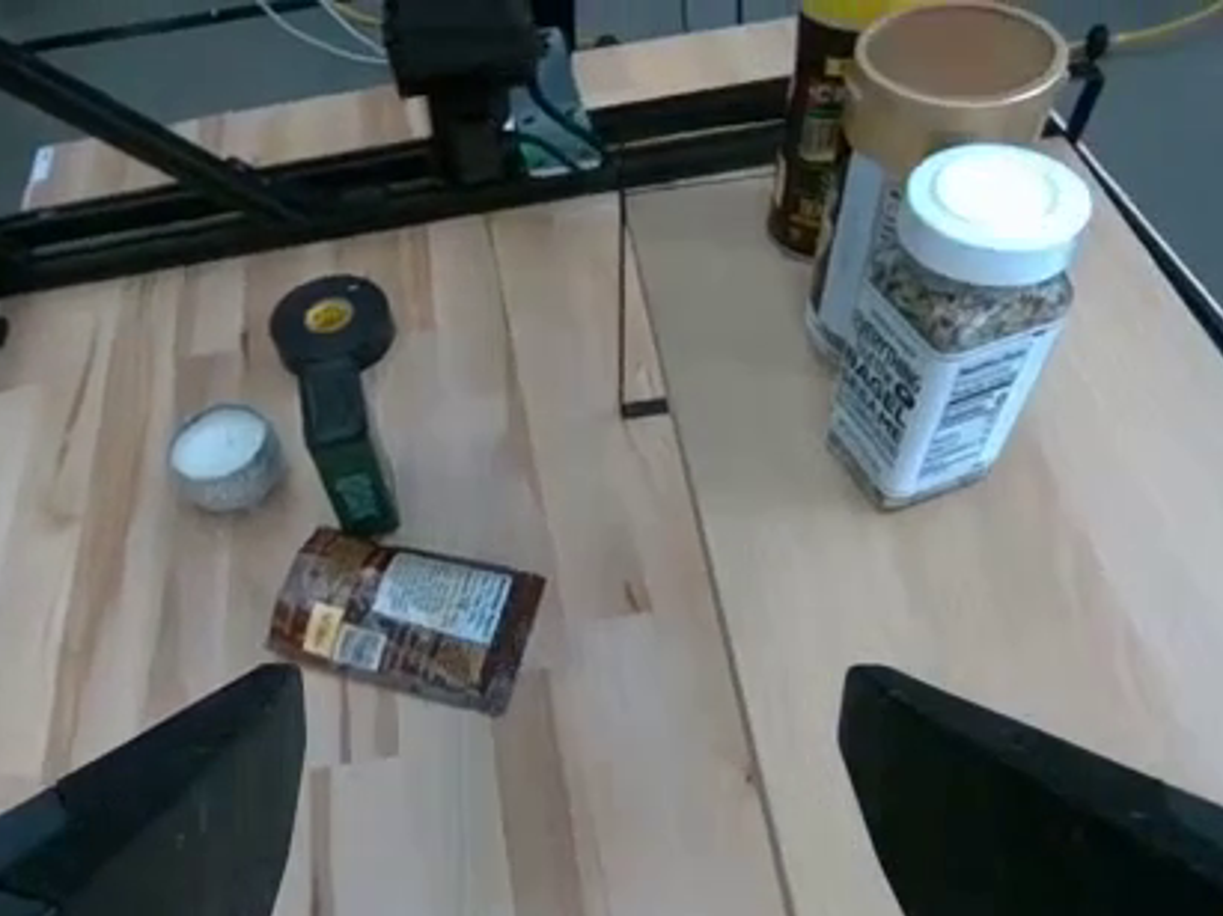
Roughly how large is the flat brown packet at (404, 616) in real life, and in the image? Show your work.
Physical size ≈ 12.5 cm
Endpoints: (283, 583), (521, 648)
Size in pixels = √((521 − 283)² + (648 − 583)²) = 247 px
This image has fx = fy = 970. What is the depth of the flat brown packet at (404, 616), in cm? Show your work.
Distance = focal length × physical size / size in pixels = 970 × 12.5 / 247 = 49.1 cm
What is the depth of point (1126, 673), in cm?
28.0
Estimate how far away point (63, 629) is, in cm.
51.2
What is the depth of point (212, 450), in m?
0.530
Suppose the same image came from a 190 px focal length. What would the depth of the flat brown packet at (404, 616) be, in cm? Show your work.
Distance = focal length × physical size / size in pixels = 190 × 12.5 / 247 = 9.6 cm
